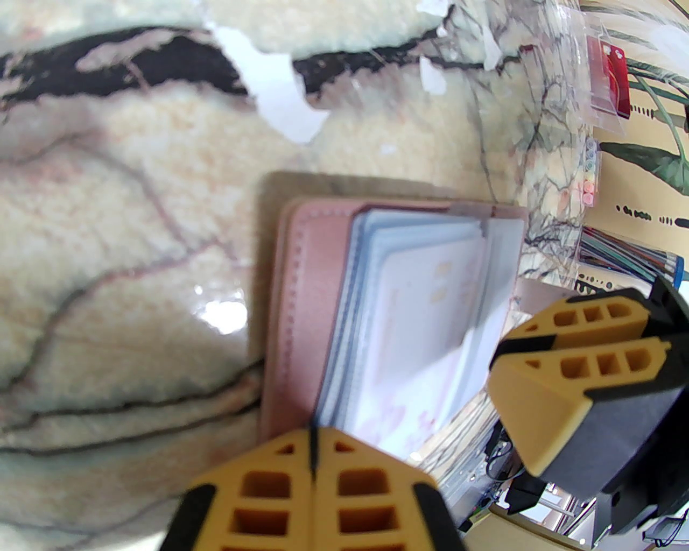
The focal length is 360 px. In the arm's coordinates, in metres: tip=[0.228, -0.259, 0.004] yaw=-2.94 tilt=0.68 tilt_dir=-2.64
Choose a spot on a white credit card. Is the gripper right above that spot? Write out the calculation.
White credit card: pixel (420, 310)
Spot straight below the gripper: (293, 430)
Gap right in the image ≈ 0.035 m
Gap up in the image ≈ 0.031 m
Image right, in the arm's axes = (cos(yaw), sin(yaw)) = (cos(-2.94), sin(-2.94)) = (-0.980, -0.200)
Image up, in the arm's axes = (-sin(yaw), cos(yaw)) = (0.200, -0.980)
Move = gap right * image right + gap up * image up = 0.035 * (-0.980, -0.200) + 0.031 * (0.200, -0.980) = (-0.028, -0.037) m
New position = tip + move = (0.228, -0.259) + (-0.028, -0.037) = (0.200, -0.296) m
Length of the move = sqrt((-0.028)^2 + (-0.037)^2) = 0.046 m
Lined up (within 0.02 m)? 0.046 >= 0.02, so no
